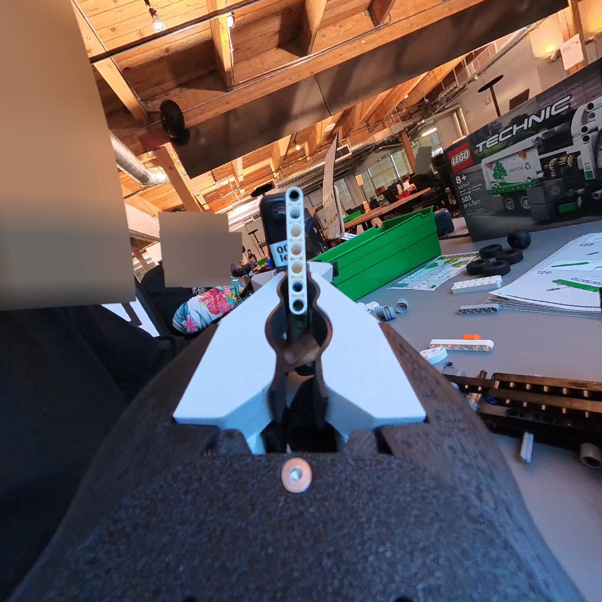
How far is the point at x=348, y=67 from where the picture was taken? 3848 mm.
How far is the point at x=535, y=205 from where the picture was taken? 403 mm.
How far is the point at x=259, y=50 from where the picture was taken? 3451 mm.
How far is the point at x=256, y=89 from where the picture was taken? 3575 mm.
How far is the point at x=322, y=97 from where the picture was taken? 3855 mm.
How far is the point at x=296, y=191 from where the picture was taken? 110 mm.
